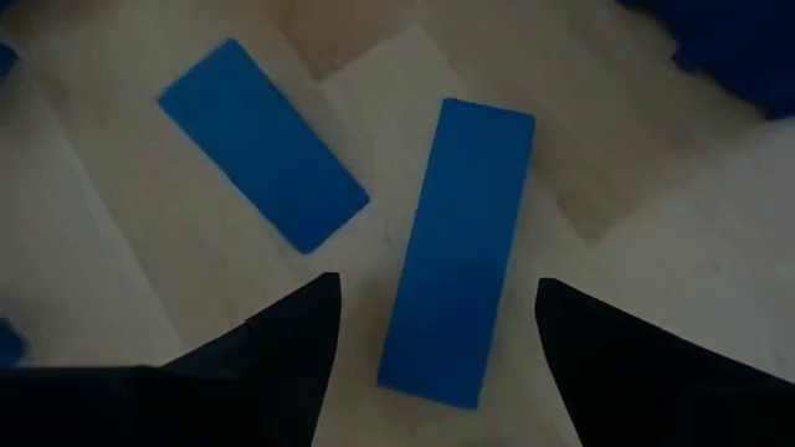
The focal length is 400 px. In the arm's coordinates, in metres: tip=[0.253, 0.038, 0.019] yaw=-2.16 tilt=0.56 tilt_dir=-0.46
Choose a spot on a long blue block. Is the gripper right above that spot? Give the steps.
Long blue block: at (458, 248)
Where the gripper would land: (439, 293)
Offset right in the image: about 0.006 m
Offset up in the image: about 0.013 m
Image right, in the arm's axes = (cos(yaw), sin(yaw)) = (cos(-2.16), sin(-2.16)) = (-0.556, -0.831)
Image up, in the arm's axes = (-sin(yaw), cos(yaw)) = (0.831, -0.556)
Move = offset right * image right + offset up * image up = 0.006 * (-0.556, -0.831) + 0.013 * (0.831, -0.556) = (0.007, -0.012) m
New position = tip + move = (0.253, 0.038) + (0.007, -0.012) = (0.260, 0.026) m
Distance to move = sqrt(0.007^2 + (-0.012)^2) = 0.014 m
Lined up (within 0.02 m)? 0.014 < 0.02, so yes
